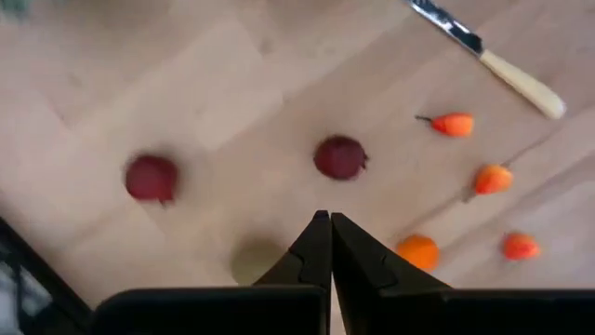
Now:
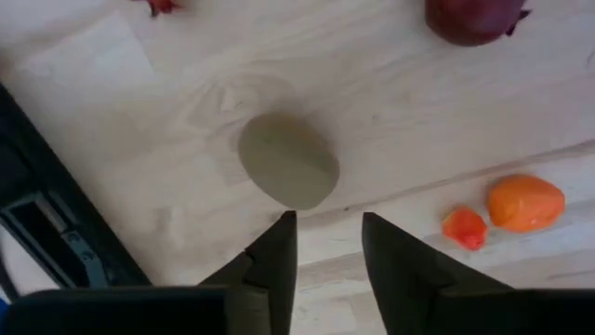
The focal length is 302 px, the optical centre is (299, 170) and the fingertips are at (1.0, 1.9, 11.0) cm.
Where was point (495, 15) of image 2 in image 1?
[346, 167]
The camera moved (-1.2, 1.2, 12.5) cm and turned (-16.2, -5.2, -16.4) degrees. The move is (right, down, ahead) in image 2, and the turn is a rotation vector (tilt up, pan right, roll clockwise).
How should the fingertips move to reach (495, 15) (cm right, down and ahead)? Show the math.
In image 1: (346, 167)
Lens distortion: small
With the camera's turn undone = (346, 167) rotated by (16.2, 5.2, 16.4) degrees = (388, 98)
Disparity in x = 388 − 495 = -107 px
Pixels from centre = 388 − 299 = 89 px
Depth = (focal length × move right − pixels from centre × move ahead) ÷ disparity = (302 × (-1.2) − 89 × 12.5) ÷ (-107) = (-362.4 − 1112.5) ÷ (-107) = -1474.9 ÷ (-107) = 13.8 cm
Right of the camera = (x − centre x) × depth ÷ focal length = (495 − 299) × 13.8 ÷ 302 = 9.0 cm
Down from the camera = (y − centre y) × depth ÷ focal length = (15 − 170) × 13.8 ÷ 302 = -7.1 cm
From the fingertips = (right, down, depth) − fingertips = (9.0, -7.1, 13.8) − (1.0, 1.9, 11.0) = (8.0, -9.0, 2.8) cm
If I closed now, would that point be between the fingertips? no
